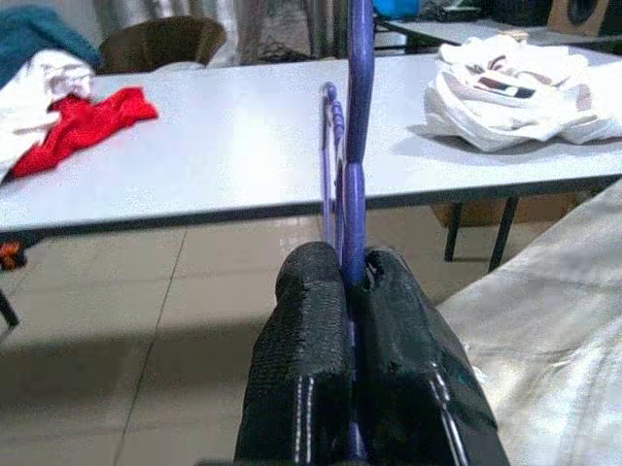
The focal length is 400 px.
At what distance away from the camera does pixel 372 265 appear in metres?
0.081

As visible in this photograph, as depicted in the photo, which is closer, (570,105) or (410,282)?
(410,282)

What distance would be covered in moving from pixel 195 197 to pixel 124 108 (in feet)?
0.962

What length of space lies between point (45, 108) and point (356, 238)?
1.793 feet

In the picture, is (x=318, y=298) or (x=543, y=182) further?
(x=543, y=182)

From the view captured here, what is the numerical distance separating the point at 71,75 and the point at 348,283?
60.8cm

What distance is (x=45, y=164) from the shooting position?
0.429m

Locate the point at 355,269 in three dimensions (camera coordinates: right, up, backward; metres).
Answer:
(0.007, -0.007, -0.081)

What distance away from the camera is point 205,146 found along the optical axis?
0.485 meters

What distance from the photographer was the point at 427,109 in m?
0.480

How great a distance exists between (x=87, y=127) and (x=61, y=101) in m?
0.050

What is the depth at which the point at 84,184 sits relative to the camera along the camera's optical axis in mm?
409

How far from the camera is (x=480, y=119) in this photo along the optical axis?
16.77 inches

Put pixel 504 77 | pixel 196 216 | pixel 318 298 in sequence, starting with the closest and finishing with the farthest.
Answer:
pixel 318 298 → pixel 196 216 → pixel 504 77

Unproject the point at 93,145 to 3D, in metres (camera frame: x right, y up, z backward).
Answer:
(-0.287, 0.113, -0.496)

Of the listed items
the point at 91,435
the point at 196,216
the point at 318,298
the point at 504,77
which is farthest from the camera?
the point at 91,435

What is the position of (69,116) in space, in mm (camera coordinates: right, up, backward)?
(-311, 146, -485)

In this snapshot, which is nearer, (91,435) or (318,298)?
(318,298)

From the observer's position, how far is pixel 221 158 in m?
0.453

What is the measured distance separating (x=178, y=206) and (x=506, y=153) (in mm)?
340

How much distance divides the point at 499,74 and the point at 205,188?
39.6 centimetres

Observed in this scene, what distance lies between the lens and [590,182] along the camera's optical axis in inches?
14.30

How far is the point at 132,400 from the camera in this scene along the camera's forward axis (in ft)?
3.184
